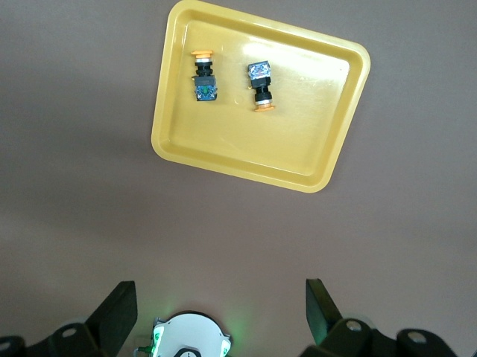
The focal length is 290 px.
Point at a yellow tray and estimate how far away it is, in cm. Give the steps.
Pixel: (285, 146)
Edges: (160, 74), (348, 124)
Size in the image = √((348 − 160)² + (124 − 74)²) = 195 px
Actual size ≈ 33.1 cm
Distance = focal length × actual size ÷ size in the image = 290 × 33.1 ÷ 195 = 49.2 cm
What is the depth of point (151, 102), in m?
0.52
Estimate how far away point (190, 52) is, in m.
0.49
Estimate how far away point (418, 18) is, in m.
0.46
